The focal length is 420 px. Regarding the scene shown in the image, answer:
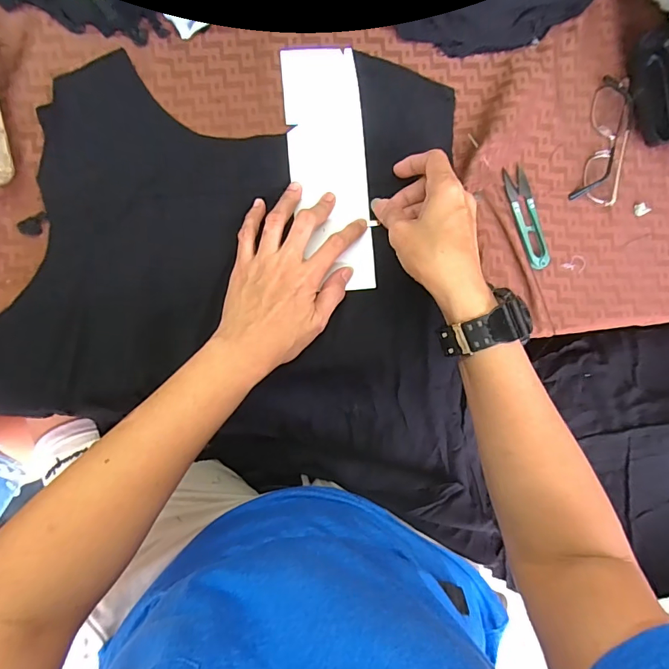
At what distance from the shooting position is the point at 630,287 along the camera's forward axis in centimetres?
41.9

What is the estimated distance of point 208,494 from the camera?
483mm

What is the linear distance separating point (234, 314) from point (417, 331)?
16.7 cm

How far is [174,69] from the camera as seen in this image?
0.39m

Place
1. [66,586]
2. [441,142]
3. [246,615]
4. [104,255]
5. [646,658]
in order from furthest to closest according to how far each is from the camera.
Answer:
1. [441,142]
2. [104,255]
3. [246,615]
4. [66,586]
5. [646,658]

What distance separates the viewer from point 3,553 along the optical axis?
24.0 cm

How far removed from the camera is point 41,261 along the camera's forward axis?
36.2 centimetres

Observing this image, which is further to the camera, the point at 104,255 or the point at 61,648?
the point at 104,255

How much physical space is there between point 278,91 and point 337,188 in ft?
0.35

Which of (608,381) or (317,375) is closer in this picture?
(317,375)

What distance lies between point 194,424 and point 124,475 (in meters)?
0.05

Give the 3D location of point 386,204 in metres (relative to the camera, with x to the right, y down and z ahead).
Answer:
(0.047, -0.119, 0.383)

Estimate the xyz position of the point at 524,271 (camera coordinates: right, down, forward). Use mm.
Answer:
(184, -61, 405)

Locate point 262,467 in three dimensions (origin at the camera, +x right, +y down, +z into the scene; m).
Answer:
(-0.096, 0.178, 0.558)

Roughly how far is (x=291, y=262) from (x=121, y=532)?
9.10 inches

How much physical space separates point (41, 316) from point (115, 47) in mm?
253

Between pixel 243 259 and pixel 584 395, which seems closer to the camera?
pixel 243 259

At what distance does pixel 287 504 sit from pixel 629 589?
0.29 meters

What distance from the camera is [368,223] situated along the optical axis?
396 millimetres

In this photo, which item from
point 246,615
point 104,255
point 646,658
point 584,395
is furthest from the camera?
point 584,395

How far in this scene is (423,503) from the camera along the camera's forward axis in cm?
45.4

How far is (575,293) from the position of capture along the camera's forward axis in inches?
16.32

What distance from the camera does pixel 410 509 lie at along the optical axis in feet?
1.49
